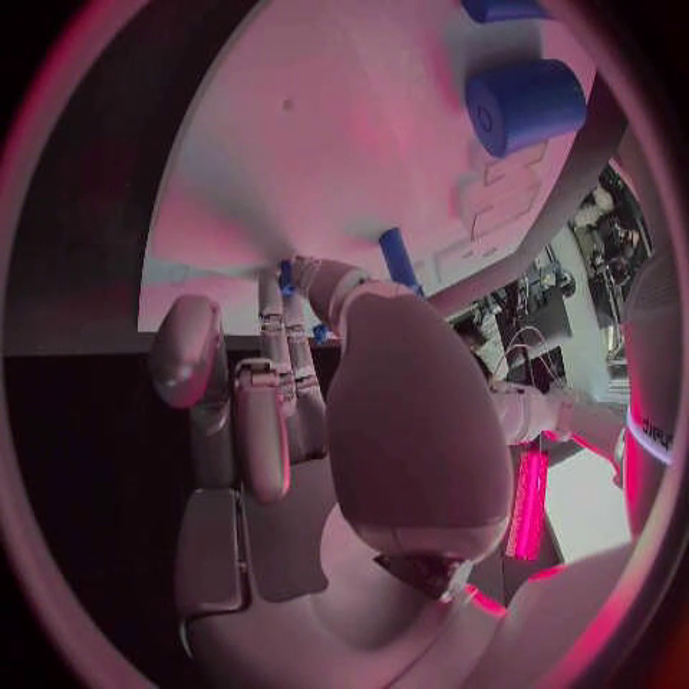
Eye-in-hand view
Is distance camera to the peg near (399,257) smaller than 3 inches?
no

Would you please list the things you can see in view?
Robotic hand, blue cylinders, white surface, glowing pink strip, cluttered background equipment

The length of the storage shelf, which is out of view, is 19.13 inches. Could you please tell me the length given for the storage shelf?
19.13 inches

Report the depth value at pixel (312,141). Report lengths in inches. Tell me briefly.
Pixel (312,141) has a depth from the camera of 2.5 inches.

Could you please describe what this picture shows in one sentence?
A wide-angle view from a robot's wrist shows a pale robotic hand in front of a white surface with blue cylindrical objects on it, all tinted with pinkish light.

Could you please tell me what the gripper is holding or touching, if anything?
Possibly a small blue object at its fingertips

